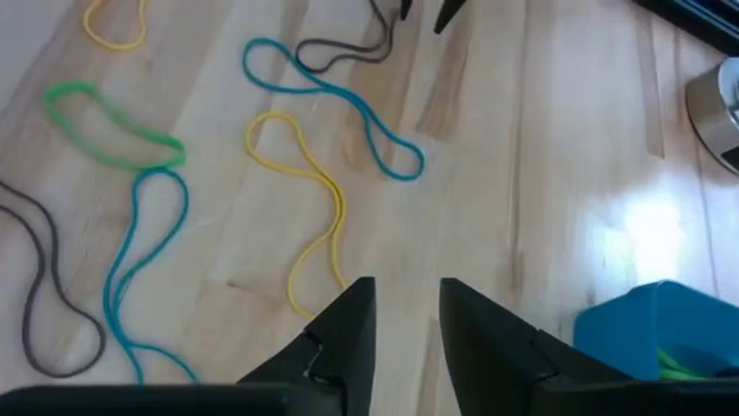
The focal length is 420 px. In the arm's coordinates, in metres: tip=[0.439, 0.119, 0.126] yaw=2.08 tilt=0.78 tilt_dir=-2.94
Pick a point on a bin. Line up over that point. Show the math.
Bin: at (688, 337)
Where the gripper would land: (325, 348)
Error right in the picture ≈ 0.271 m
Error up in the picture ≈ 0.016 m
Picture right, in the arm's axes = (cos(yaw), sin(yaw)) = (cos(2.08), sin(2.08)) = (-0.487, 0.873)
Picture up, in the arm's axes = (-sin(yaw), cos(yaw)) = (-0.873, -0.487)
Move = error right * picture right + error up * picture up = 0.271 * (-0.487, 0.873) + 0.016 * (-0.873, -0.487) = (-0.146, 0.229) m
Goal = tip + move = (0.439, 0.119) + (-0.146, 0.229) = (0.293, 0.348) m
Distance to move = sqrt((-0.146)^2 + 0.229^2) = 0.272 m
Lined up before moving (within 0.02 m)? 0.272 >= 0.02, so no
